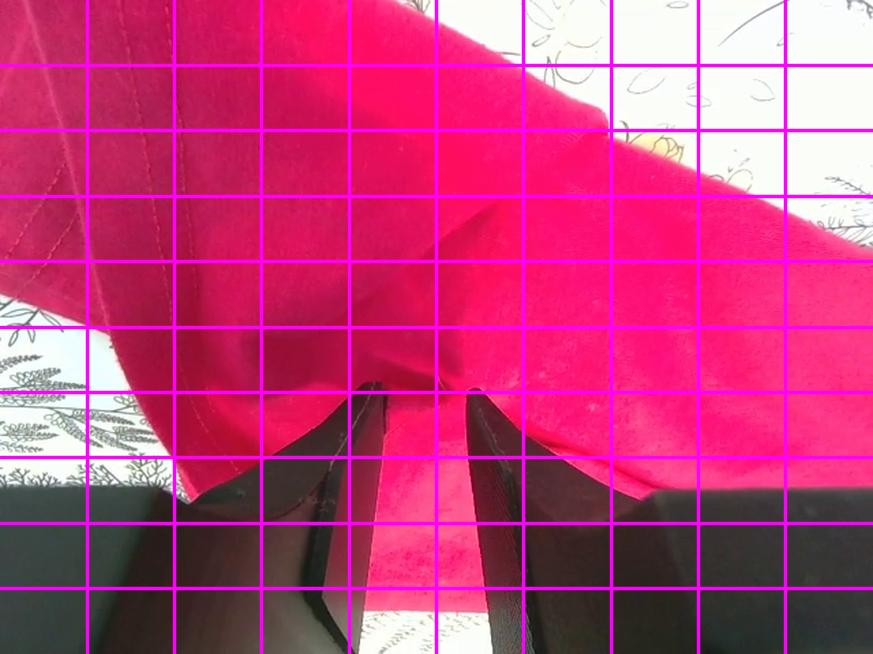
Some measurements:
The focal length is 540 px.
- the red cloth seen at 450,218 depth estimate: 13 cm
